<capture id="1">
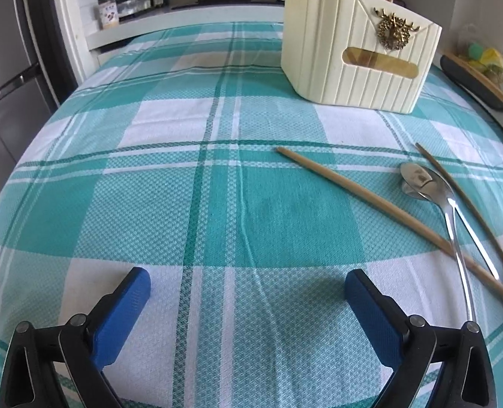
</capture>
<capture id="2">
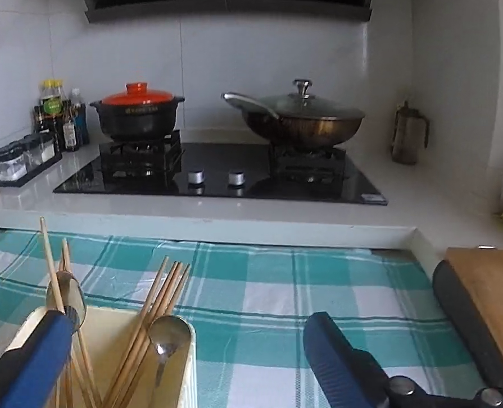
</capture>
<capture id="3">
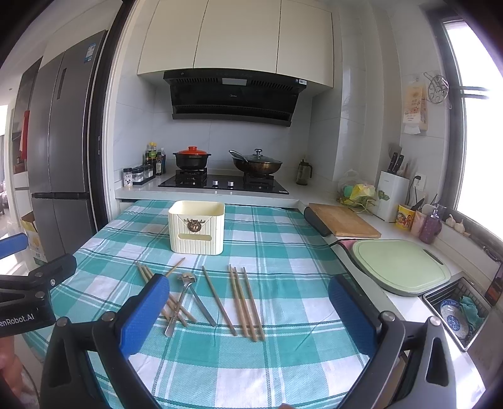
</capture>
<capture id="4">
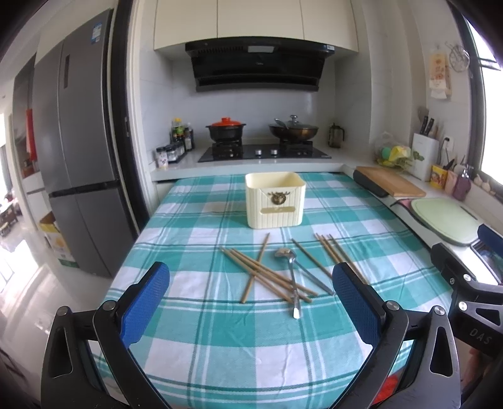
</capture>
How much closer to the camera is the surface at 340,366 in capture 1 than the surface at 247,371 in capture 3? 157 millimetres.
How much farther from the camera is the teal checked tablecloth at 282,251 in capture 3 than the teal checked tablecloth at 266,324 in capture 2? 149 millimetres.
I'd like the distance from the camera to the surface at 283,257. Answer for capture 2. Approximately 614 millimetres.
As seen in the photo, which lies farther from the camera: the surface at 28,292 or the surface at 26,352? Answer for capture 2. The surface at 28,292.
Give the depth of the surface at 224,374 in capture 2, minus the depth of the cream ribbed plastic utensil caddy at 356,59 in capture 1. 209 millimetres.
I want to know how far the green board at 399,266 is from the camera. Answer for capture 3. Approximately 417 millimetres.
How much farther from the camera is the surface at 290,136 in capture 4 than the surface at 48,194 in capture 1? 923 millimetres.
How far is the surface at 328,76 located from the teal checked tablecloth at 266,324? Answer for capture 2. Approximately 876 millimetres.
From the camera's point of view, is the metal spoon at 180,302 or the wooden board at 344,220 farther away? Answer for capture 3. The wooden board.
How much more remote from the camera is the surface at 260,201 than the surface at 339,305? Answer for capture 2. Approximately 197 millimetres.
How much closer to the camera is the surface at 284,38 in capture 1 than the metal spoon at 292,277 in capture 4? 154 millimetres.
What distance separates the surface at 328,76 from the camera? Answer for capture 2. Approximately 1070 millimetres.
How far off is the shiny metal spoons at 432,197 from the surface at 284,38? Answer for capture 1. Approximately 239 millimetres.
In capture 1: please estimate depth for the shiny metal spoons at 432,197 Approximately 128 millimetres.
